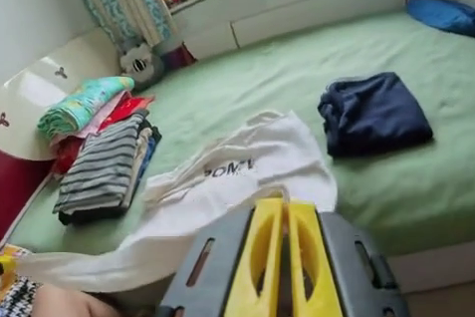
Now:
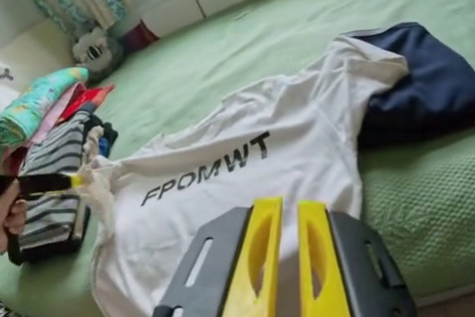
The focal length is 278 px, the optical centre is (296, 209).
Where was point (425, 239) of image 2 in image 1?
[362, 214]
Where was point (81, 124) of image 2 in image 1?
[136, 124]
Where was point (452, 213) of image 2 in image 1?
[382, 199]
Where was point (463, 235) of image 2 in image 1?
[388, 213]
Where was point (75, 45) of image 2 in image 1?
[122, 56]
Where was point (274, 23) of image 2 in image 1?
[294, 62]
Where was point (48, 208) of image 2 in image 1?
[105, 181]
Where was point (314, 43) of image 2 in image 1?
[318, 84]
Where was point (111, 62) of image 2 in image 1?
[153, 75]
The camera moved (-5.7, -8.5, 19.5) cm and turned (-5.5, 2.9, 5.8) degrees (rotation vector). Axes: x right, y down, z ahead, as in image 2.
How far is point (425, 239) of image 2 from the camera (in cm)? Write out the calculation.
Match in image 1: (362, 214)
Lens distortion: too large to triangulate
Estimated depth ≈ 29.9 cm
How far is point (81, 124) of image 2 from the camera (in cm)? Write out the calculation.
Match in image 1: (136, 124)
Lens distortion: too large to triangulate
Estimated depth ≈ 57.0 cm
